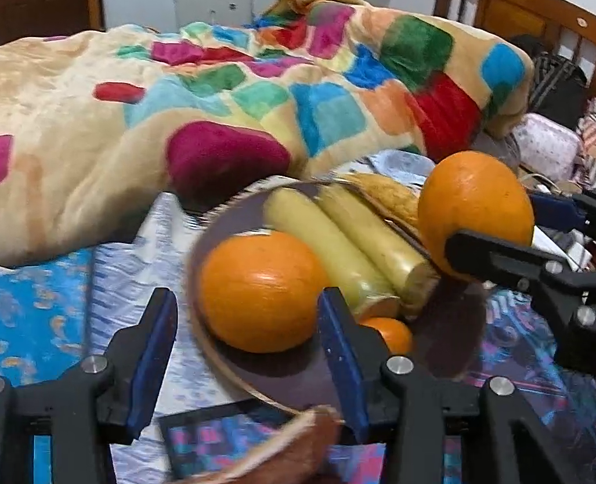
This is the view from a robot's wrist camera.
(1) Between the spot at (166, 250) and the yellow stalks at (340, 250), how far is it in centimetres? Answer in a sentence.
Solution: The real-world distance between the yellow stalks at (340, 250) and the spot at (166, 250) is approximately 11.3 cm.
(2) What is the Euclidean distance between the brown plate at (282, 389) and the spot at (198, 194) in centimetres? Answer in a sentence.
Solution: The direct distance between the brown plate at (282, 389) and the spot at (198, 194) works out to 27.5 cm.
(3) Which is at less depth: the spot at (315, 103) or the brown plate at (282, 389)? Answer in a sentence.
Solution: Between the spot at (315, 103) and the brown plate at (282, 389), the lens is nearest to the brown plate at (282, 389).
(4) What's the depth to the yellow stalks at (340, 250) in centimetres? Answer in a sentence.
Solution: Along the camera's viewing axis, the yellow stalks at (340, 250) are 21.2 cm out.
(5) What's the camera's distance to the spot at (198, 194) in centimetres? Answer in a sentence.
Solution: The camera sees the spot at (198, 194) at a depth of 38.8 cm.
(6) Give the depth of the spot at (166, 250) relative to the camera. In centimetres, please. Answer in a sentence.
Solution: By my estimate, the spot at (166, 250) is 22.6 cm from the camera.
